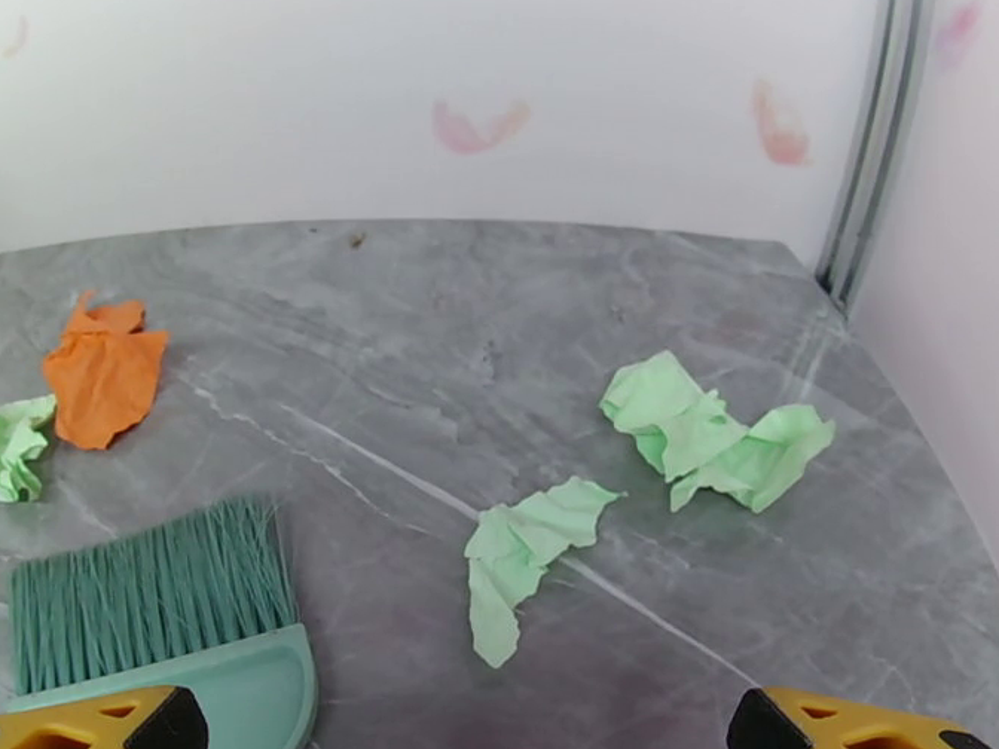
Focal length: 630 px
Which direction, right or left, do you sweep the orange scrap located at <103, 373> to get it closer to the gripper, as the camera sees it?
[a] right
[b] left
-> [a] right
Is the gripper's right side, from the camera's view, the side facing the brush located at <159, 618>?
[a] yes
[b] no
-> [b] no
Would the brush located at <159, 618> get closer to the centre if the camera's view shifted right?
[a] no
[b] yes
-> [a] no
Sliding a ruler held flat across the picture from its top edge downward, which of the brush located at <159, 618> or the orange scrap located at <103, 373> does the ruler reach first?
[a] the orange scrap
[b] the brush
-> [a] the orange scrap
